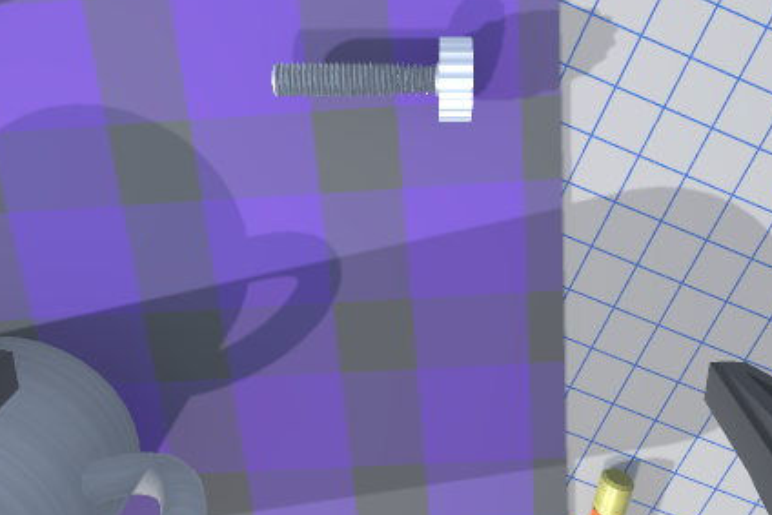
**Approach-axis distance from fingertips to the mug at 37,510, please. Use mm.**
Around 44 mm forward.

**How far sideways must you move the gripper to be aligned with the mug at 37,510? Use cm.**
Looks like 7.7 cm to the left.

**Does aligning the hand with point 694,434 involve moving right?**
yes

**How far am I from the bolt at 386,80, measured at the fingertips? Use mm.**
Looks like 82 mm.

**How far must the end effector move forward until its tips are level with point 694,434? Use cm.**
Approximately 8.8 cm.

